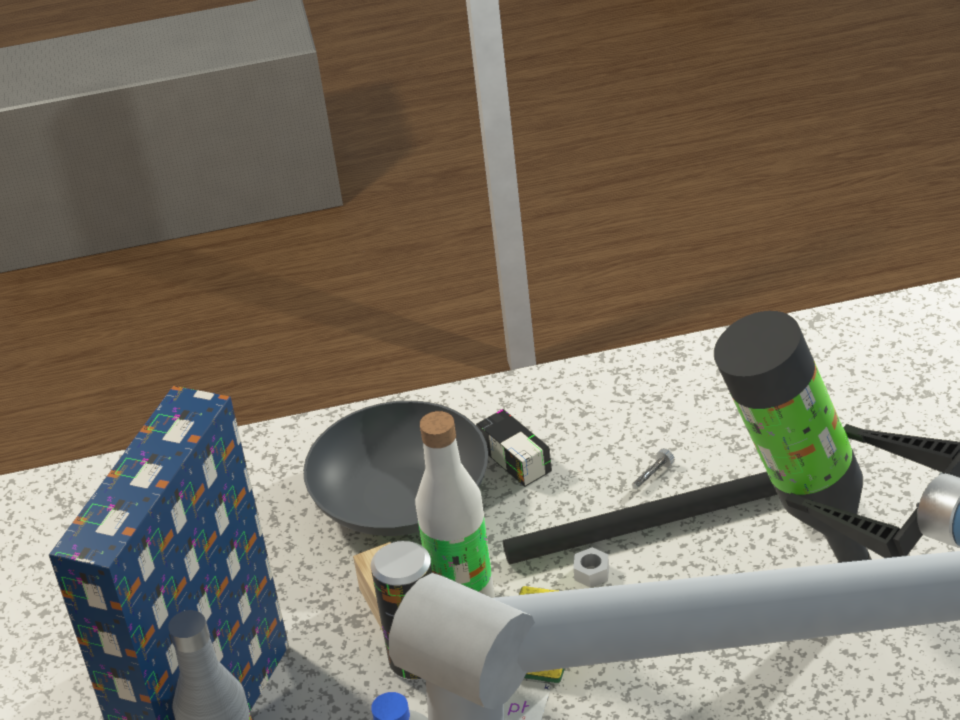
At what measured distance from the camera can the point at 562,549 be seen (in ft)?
6.269

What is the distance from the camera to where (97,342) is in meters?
3.735

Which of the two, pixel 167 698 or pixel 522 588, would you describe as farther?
pixel 522 588

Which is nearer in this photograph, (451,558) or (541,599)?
(541,599)

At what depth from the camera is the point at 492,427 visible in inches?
79.40

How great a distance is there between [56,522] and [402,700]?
56.7cm

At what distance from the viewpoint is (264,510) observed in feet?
6.585

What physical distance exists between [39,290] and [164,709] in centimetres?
235.4

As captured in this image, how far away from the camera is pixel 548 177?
4006 mm

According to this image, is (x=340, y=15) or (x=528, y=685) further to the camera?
(x=340, y=15)

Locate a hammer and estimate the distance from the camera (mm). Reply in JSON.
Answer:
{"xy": [638, 517], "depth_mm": 1916}

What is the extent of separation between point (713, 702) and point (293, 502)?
49.6cm

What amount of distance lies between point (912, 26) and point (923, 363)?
2.393 metres

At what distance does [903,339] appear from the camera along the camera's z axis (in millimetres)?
2114

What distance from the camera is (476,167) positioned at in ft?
13.315

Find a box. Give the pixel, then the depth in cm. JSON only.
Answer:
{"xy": [171, 561], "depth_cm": 161.3}

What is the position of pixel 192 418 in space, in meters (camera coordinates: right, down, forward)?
(-0.238, 0.049, 1.645)

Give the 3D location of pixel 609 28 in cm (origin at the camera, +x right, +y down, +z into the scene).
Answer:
(28.9, -74.0, 442.8)

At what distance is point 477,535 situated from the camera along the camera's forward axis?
1.797m
